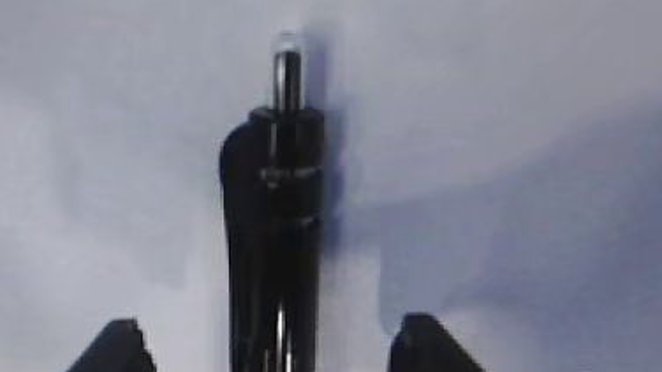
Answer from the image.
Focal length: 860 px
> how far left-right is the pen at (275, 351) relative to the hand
right by 0.2 cm
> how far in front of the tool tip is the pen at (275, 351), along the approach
1.0 cm
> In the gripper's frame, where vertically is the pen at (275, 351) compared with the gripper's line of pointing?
down by 0.9 cm
